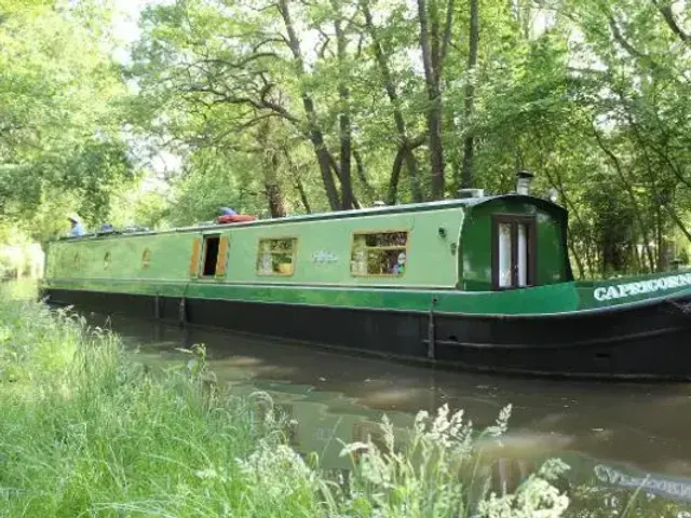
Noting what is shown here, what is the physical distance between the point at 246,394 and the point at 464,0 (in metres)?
11.1

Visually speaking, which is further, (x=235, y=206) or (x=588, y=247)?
(x=235, y=206)

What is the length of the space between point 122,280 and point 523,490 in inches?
639

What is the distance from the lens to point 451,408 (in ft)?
25.1

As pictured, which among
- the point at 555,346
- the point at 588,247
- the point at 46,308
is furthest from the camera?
the point at 588,247

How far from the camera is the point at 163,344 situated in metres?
12.5

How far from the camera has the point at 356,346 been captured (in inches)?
420

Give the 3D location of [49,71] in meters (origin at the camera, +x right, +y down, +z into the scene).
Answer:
(-6.21, -3.92, 15.51)

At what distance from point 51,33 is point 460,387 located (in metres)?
14.7

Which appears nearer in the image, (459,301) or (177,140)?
(459,301)

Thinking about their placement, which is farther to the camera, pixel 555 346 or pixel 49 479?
pixel 555 346

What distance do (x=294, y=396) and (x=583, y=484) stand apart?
3.80 meters

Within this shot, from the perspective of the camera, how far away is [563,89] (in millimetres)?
12805

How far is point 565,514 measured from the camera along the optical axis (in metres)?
4.59

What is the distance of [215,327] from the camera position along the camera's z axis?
1382cm

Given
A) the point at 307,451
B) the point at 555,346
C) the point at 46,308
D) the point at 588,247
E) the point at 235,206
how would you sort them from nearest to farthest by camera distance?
the point at 307,451 < the point at 555,346 < the point at 46,308 < the point at 588,247 < the point at 235,206

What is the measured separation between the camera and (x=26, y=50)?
1459cm

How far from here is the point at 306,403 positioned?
789cm

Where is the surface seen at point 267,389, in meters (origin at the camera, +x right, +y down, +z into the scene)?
(-0.92, 1.53, 8.72)

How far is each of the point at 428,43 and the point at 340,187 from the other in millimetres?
6157

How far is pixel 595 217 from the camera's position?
16719mm

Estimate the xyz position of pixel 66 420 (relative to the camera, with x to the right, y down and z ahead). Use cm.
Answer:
(-171, 99, 453)

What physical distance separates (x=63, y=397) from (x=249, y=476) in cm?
249
